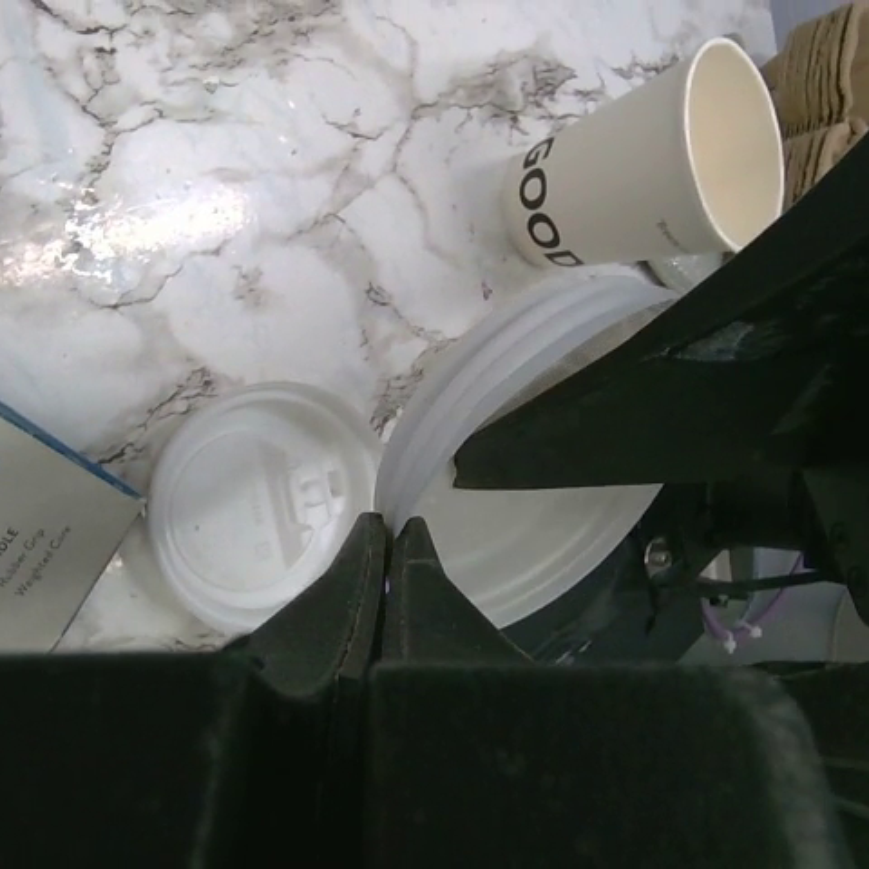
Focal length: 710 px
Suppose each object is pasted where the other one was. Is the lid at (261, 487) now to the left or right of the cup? Right.
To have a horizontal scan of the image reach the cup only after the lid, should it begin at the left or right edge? Left.
